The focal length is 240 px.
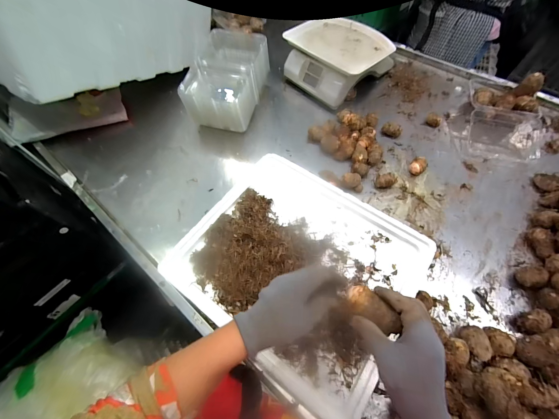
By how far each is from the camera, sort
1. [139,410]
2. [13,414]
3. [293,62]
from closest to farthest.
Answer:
[139,410] < [13,414] < [293,62]

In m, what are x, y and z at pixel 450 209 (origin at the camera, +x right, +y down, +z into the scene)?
(0.407, 0.000, 0.578)

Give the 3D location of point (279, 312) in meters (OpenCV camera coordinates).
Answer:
(-0.001, 0.122, 0.286)

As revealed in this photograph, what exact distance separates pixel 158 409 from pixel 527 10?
7.563ft

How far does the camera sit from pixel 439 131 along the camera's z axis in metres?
0.690

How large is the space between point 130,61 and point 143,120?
0.608 feet

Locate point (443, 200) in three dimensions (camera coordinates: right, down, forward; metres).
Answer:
(0.399, -0.022, 0.589)

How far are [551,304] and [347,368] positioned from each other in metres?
0.396

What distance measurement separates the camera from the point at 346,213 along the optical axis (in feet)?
1.818

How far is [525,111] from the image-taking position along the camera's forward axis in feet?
2.150

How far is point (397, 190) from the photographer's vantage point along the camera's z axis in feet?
1.972

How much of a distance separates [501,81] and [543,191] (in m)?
0.371

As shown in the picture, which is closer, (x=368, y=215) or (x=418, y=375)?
(x=418, y=375)

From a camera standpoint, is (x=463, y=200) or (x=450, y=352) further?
(x=463, y=200)

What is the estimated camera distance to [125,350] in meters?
0.640

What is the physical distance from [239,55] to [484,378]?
926 millimetres

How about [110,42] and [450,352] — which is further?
[110,42]

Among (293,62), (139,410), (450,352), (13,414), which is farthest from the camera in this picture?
(293,62)

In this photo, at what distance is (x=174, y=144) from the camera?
0.717 m

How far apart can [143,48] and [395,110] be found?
0.732 m

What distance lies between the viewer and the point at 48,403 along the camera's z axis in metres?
0.478

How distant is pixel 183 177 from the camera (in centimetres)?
64.9

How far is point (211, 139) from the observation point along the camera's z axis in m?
0.732
